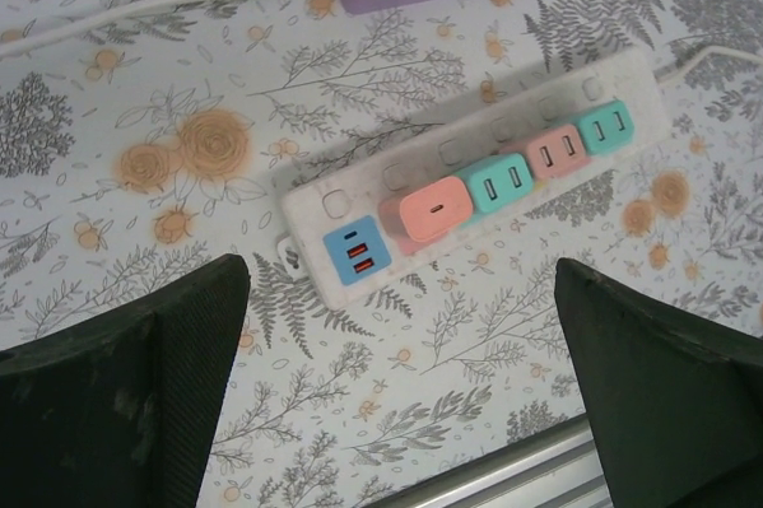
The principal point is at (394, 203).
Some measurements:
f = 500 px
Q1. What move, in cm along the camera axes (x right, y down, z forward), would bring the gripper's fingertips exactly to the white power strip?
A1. [7.3, -6.9, 19.2]

